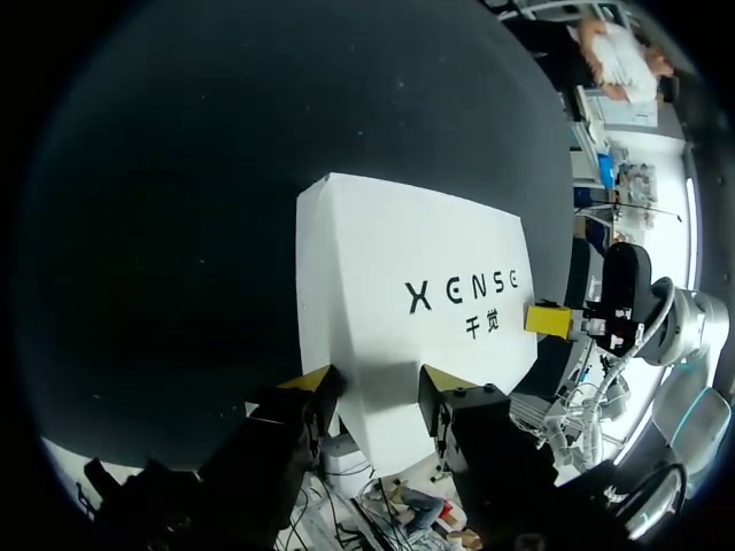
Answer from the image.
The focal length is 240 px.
Q: Range to the spot at pixel (x=303, y=410) (centimetres)?
A: 7.2
Q: Range to the spot at pixel (x=191, y=238) (centimetres)?
A: 10.1
Q: Range to the spot at pixel (x=507, y=375) (centimetres)?
A: 17.5
Q: Range to the spot at pixel (x=516, y=209) (centimetres)?
A: 26.6
Q: Range to the spot at pixel (x=420, y=179) (centimetres)?
A: 17.6
Q: Range to the spot at pixel (x=397, y=163) (centimetres)?
A: 16.2
Q: How far away does the spot at pixel (x=412, y=91) sit from the point where this was shot (centimetres)?
A: 15.5
